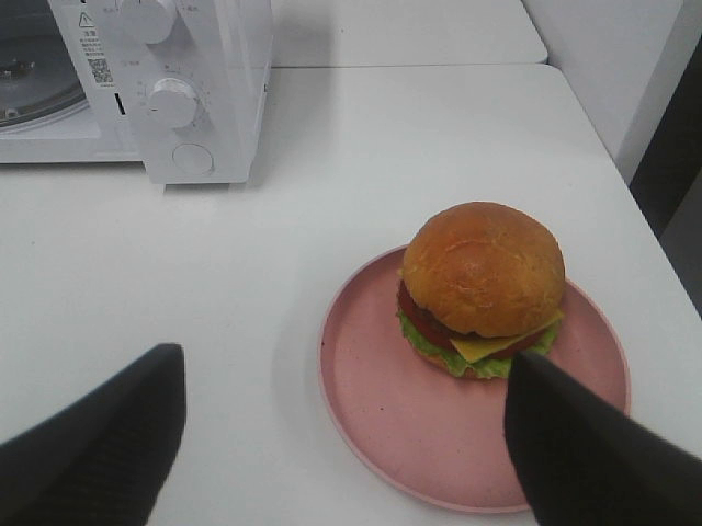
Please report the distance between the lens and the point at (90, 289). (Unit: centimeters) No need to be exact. 44 centimeters.
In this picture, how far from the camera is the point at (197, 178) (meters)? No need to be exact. 0.50 meters.
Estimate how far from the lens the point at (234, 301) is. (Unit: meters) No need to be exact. 0.43 meters.
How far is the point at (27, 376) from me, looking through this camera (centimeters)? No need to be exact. 39 centimeters.
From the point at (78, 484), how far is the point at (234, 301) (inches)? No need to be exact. 14 inches.
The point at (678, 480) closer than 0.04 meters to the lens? No.
